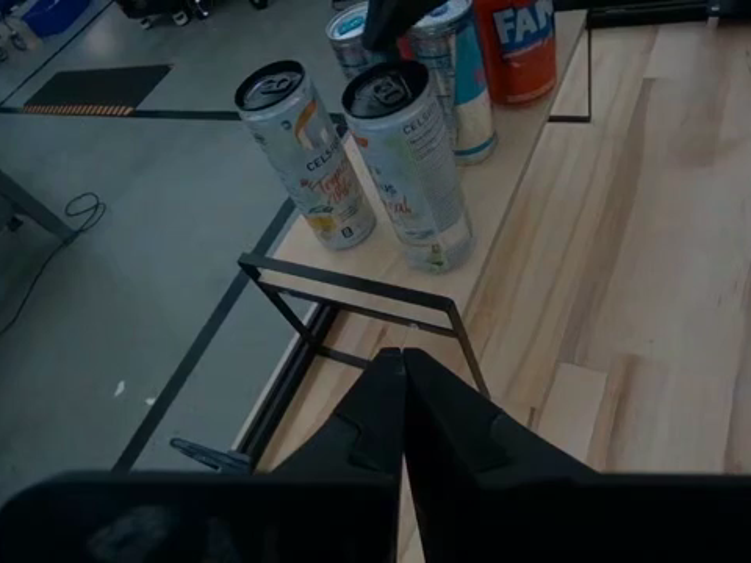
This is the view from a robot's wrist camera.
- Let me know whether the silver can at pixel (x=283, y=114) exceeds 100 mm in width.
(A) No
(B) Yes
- A
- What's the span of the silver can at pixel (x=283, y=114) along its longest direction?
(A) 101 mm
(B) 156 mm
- B
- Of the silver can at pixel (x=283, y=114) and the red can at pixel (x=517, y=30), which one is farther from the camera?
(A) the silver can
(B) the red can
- B
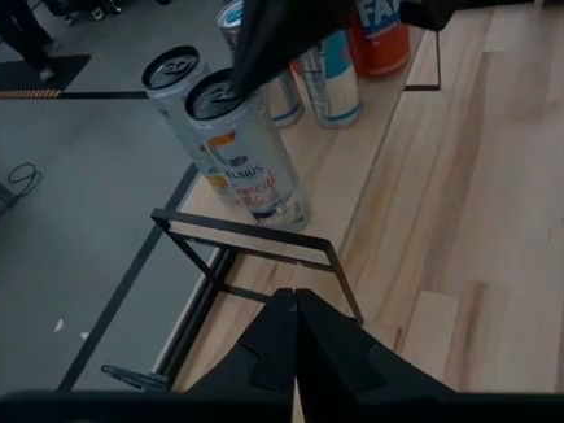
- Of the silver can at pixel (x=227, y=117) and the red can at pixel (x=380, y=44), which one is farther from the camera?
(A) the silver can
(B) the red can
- B
